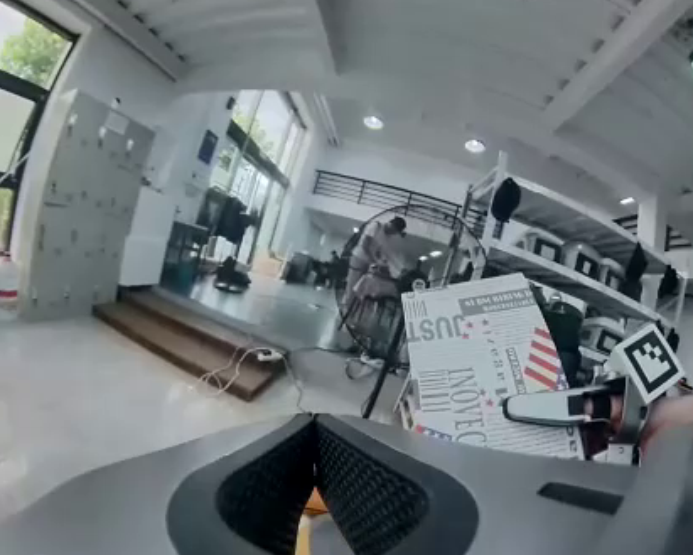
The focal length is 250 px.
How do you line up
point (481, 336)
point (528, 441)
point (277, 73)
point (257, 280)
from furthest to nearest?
point (257, 280), point (277, 73), point (481, 336), point (528, 441)

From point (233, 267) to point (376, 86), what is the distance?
3251 millimetres

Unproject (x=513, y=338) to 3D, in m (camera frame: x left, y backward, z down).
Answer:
(-0.195, -0.270, 0.068)

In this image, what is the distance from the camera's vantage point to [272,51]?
1.983m

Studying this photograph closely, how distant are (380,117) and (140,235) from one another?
6.631m

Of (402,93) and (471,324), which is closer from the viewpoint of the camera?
(471,324)

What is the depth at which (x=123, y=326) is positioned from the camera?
1657mm

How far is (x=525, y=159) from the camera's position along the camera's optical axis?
5631mm

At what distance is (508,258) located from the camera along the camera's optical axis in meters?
1.619

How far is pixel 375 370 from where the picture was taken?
2.137 metres

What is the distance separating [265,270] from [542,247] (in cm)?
554.9

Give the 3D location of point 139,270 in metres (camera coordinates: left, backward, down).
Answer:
(2.172, -2.177, -0.089)

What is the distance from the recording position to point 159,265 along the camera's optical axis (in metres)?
2.438

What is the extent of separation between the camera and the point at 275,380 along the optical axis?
1957 millimetres

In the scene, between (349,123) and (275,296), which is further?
(349,123)

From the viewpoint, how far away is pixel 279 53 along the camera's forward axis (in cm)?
200.1

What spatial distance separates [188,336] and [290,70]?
273.9 cm

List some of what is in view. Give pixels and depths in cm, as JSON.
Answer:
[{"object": "book", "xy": [483, 360], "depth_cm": 26.3}]
